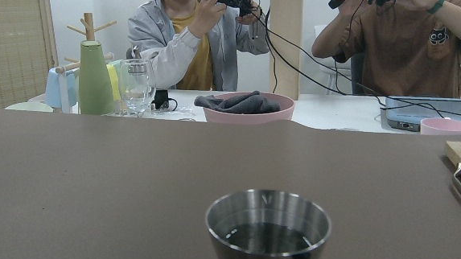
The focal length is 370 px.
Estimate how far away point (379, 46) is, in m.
1.425
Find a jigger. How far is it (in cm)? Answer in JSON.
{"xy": [270, 234], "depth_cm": 16.2}
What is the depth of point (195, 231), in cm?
33.7
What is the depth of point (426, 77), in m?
1.366
